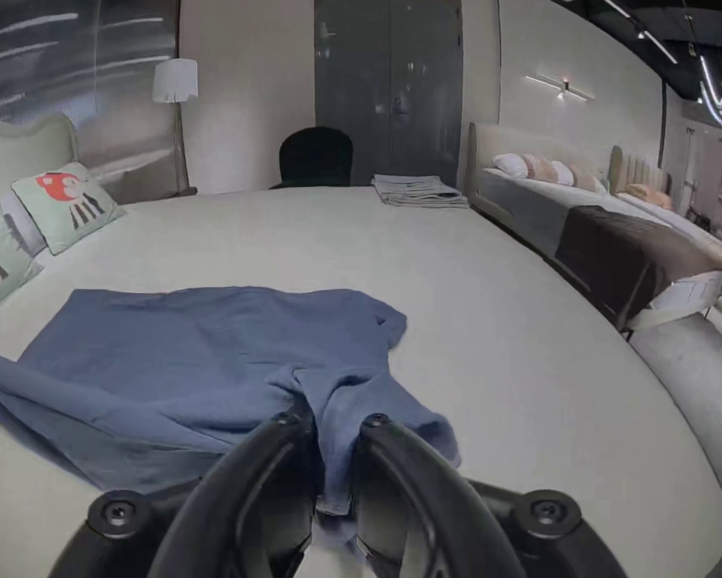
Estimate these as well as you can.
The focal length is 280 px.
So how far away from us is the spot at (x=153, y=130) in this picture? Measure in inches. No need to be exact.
around 65 inches
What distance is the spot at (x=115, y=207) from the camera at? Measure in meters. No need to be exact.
around 0.85 meters
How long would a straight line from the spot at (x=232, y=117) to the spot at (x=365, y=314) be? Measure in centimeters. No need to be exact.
around 266 centimeters
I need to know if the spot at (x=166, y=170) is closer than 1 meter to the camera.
no
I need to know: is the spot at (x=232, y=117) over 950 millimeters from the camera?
yes
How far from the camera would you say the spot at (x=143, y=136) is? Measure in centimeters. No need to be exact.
around 155 centimeters
